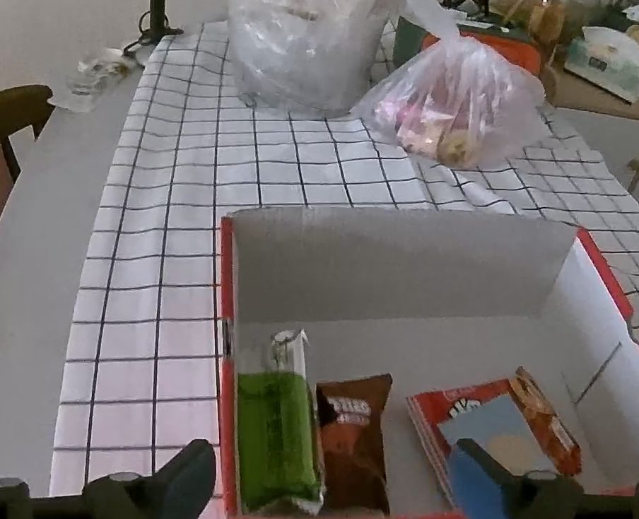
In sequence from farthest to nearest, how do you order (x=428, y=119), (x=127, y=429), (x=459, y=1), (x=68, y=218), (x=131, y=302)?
(x=459, y=1) → (x=428, y=119) → (x=68, y=218) → (x=131, y=302) → (x=127, y=429)

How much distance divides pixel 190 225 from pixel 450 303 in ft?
0.841

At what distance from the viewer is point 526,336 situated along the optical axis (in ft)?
1.443

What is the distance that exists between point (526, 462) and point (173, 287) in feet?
1.031

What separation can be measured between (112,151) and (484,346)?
475mm

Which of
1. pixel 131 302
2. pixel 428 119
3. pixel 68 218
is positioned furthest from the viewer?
pixel 428 119

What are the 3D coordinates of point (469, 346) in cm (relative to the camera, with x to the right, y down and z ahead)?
(12.5, 7.1, 42.6)

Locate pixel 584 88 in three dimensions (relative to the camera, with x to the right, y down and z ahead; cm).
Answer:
(51.1, -34.8, 90.6)

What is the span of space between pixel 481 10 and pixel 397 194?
0.368 metres

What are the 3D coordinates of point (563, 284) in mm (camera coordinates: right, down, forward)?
(207, 17, 417)

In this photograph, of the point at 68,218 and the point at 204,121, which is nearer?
the point at 68,218

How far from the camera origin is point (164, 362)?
38.6cm

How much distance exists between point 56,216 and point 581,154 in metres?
0.705

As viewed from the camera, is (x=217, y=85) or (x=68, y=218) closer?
(x=68, y=218)

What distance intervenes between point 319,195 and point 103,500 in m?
0.498

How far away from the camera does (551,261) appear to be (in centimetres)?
41.3

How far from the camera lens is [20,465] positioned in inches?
12.13

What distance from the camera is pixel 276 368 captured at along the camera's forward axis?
31.9 centimetres

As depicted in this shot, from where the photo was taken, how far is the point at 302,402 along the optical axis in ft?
0.988

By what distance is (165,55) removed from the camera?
771 mm

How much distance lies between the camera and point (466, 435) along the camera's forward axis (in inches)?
12.79

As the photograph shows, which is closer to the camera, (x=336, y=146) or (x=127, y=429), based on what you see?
(x=127, y=429)

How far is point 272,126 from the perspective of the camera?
2.195 ft
